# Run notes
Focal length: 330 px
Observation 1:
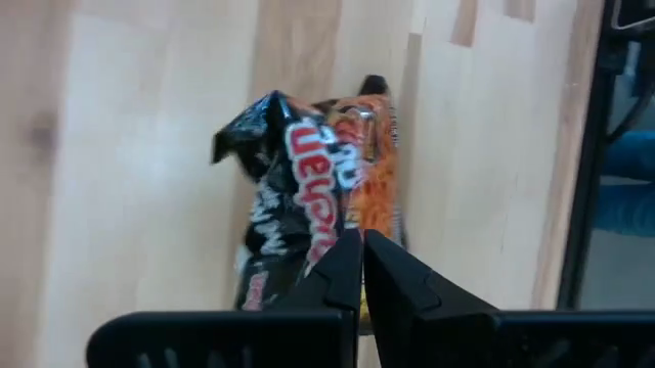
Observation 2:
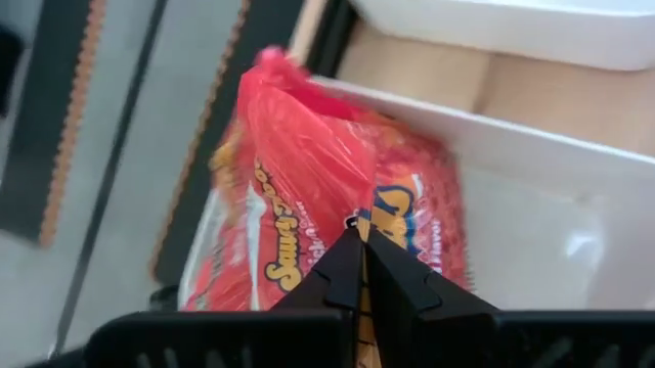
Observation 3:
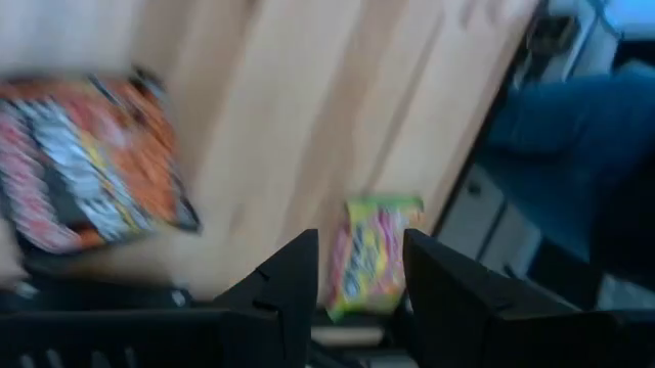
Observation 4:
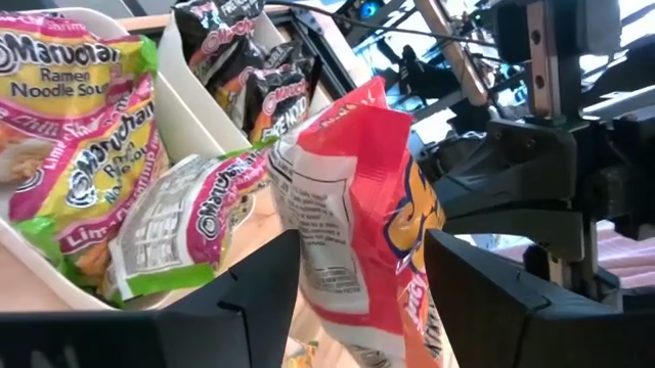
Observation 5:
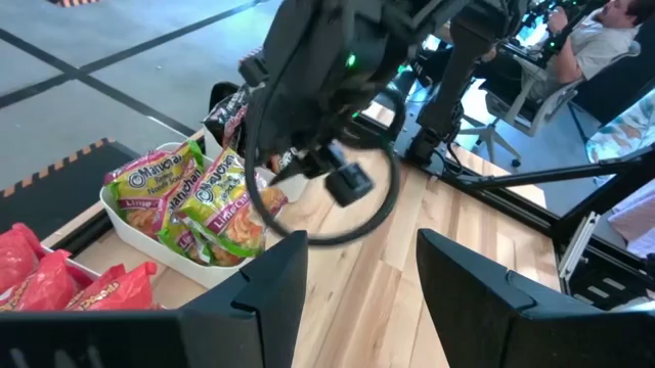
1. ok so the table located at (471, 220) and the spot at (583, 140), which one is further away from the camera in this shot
spot at (583, 140)
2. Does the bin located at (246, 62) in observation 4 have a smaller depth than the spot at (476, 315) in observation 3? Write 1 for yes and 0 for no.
0
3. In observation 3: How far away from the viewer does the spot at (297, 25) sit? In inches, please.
11.6
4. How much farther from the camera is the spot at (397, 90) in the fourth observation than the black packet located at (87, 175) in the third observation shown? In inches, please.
89.3
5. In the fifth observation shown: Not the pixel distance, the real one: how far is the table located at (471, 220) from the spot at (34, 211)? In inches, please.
55.2
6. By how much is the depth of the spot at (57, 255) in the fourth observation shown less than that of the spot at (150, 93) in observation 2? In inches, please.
50.5
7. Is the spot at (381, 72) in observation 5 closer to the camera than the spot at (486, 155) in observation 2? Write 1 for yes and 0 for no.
0
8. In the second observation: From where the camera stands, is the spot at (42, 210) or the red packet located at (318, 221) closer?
red packet located at (318, 221)
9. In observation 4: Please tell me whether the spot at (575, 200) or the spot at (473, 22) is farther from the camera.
spot at (473, 22)
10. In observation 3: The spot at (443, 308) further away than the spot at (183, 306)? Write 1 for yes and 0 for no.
0
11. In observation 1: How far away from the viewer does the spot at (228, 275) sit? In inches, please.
7.4
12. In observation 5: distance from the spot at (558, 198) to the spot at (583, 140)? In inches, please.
71.7
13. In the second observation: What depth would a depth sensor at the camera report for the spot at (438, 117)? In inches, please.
5.2
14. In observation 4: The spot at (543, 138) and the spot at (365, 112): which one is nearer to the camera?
spot at (365, 112)
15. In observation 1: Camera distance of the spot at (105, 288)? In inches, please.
6.8
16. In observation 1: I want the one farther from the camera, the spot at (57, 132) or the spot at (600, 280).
spot at (600, 280)
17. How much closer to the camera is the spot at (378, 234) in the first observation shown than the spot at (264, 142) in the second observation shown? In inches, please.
0.9
